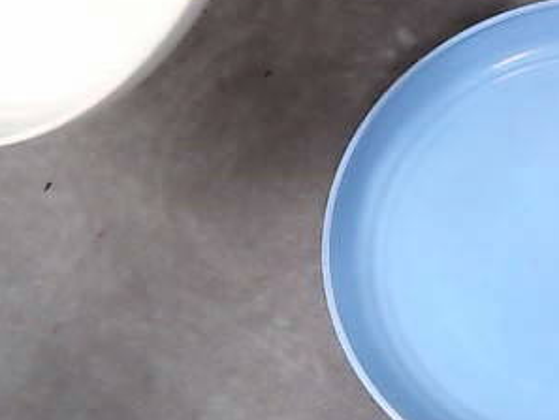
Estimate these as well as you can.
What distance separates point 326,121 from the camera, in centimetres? 39.0 centimeters
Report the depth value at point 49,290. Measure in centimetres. 40.7 centimeters
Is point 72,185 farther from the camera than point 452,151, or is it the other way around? point 72,185
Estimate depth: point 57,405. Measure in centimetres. 38.2 centimeters
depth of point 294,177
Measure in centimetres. 38.5 centimeters
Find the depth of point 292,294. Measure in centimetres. 36.4 centimeters
